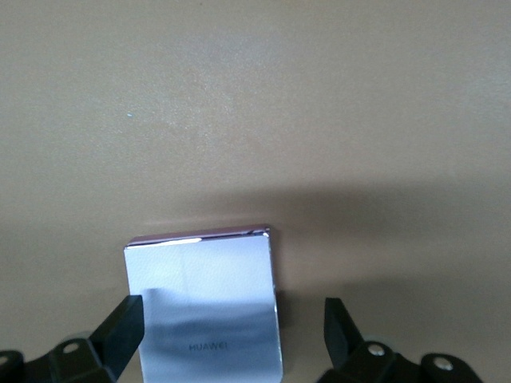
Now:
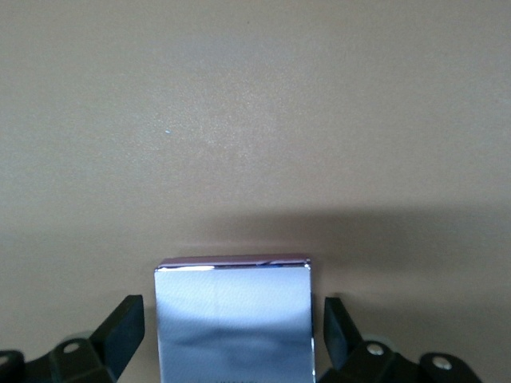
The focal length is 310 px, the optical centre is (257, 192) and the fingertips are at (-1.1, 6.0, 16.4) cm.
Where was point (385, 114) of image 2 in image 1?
[334, 90]
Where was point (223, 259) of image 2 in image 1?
[190, 234]
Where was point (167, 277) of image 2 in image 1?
[136, 253]
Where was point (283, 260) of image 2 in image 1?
[244, 231]
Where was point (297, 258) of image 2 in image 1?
[257, 228]
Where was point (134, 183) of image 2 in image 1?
[101, 166]
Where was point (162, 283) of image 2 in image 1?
[132, 260]
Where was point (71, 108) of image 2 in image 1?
[31, 95]
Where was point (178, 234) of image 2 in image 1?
[147, 213]
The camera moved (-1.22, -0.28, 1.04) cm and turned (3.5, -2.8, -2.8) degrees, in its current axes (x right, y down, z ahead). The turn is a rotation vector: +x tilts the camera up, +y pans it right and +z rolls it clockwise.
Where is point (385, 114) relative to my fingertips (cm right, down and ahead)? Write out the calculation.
Same point in image 1: (334, 90)
Lens distortion: small
Without the rotation = (334, 90) rotated by (-3.5, 2.8, 2.8) degrees = (353, 114)
Parallax in x = 353 - 385 = -32 px
Pixels from centre = 353 - 257 = 96 px
Depth = (focal length * move right - pixels from centre * move ahead) / parallax = (310 * (-1.22) - 96 * 1.04) / (-32) = (-378.2 - 99.84) / (-32) = -478.04 / (-32) = 14.9 cm
Right of the camera = (x - centre x) * depth / focal length = (385 - 257) * 14.9 / 310 = 6.2 cm
Down from the camera = (y - centre y) * depth / focal length = (114 - 192) * 14.9 / 310 = -3.7 cm
From the fingertips = (right, down, depth) - fingertips = (6.2, -3.7, 14.9) - (-1.1, 6.0, 16.4) = (7.3, -9.7, -1.5) cm
Is that point where the fingertips would close? no
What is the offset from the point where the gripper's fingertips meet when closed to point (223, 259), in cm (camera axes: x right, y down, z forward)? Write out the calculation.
Same point in image 1: (190, 234)
Lens distortion: small
Without the rotation = (190, 234) rotated by (-3.5, 2.8, 2.8) degrees = (203, 250)
Parallax in x = 203 - 223 = -20 px
Pixels from centre = 203 - 257 = -54 px
Depth = (focal length * move right - pixels from centre * move ahead) / parallax = (310 * (-1.22) - (-54) * 1.04) / (-20) = (-378.2 - (-56.16)) / (-20) = -322.04 / (-20) = 16.1 cm
Right of the camera = (x - centre x) * depth / focal length = (223 - 257) * 16.1 / 310 = -1.8 cm
Down from the camera = (y - centre y) * depth / focal length = (259 - 192) * 16.1 / 310 = 3.5 cm
From the fingertips = (right, down, depth) - fingertips = (-1.8, 3.5, 16.1) - (-1.1, 6.0, 16.4) = (-0.7, -2.5, -0.3) cm
Is that point where the fingertips would close? no
